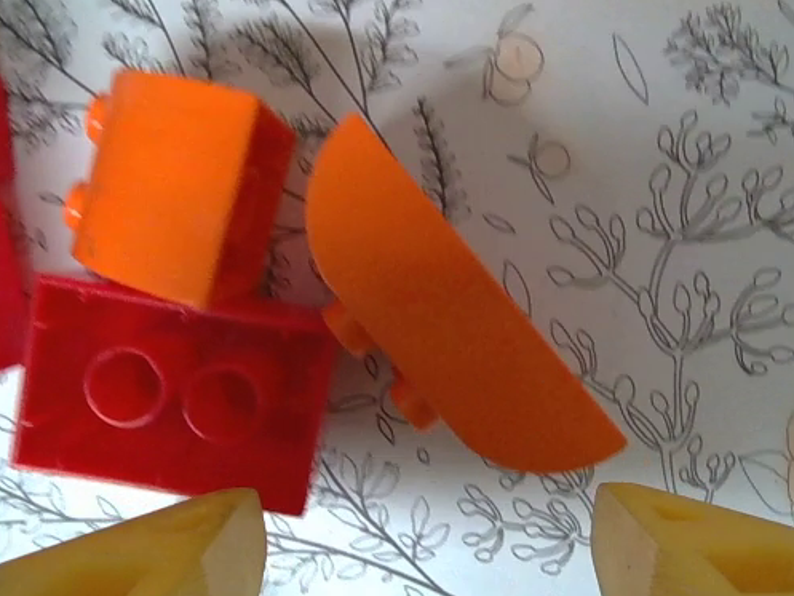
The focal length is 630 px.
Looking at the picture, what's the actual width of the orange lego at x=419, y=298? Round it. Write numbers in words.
two centimetres
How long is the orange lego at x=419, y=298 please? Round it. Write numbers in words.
six centimetres
